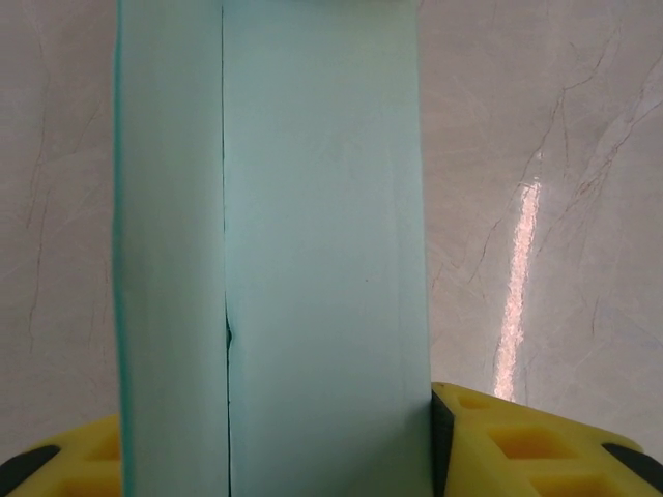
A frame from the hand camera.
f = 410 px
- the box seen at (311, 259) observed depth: 7 centimeters
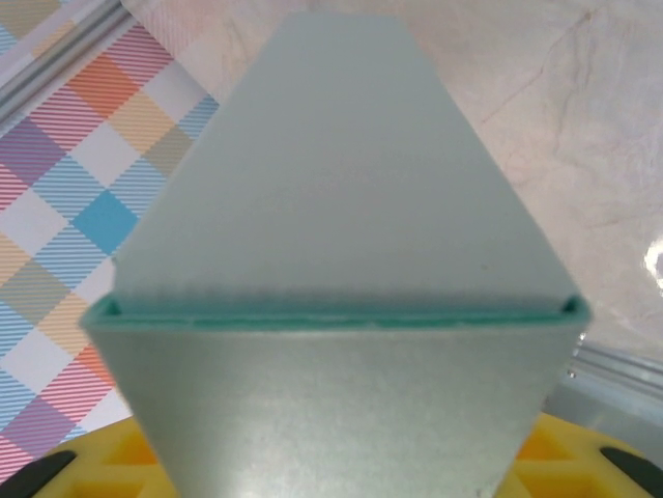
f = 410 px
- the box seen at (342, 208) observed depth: 5 centimeters
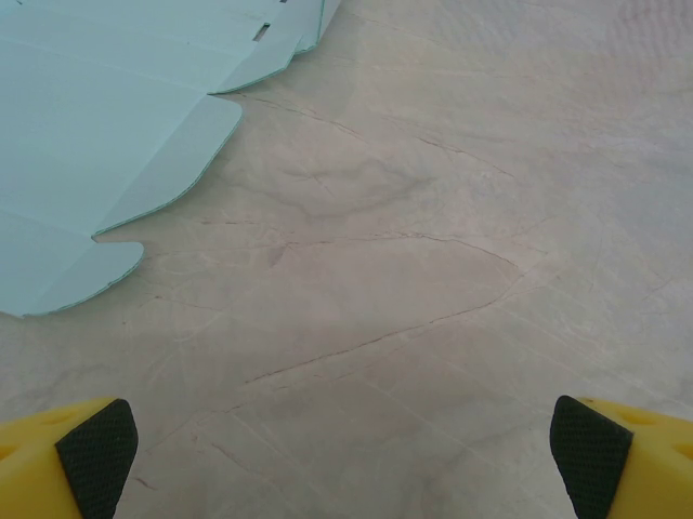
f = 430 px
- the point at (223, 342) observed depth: 15 centimeters
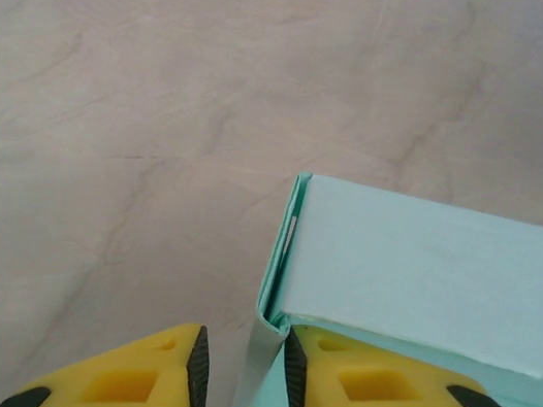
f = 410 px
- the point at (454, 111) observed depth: 29 centimeters
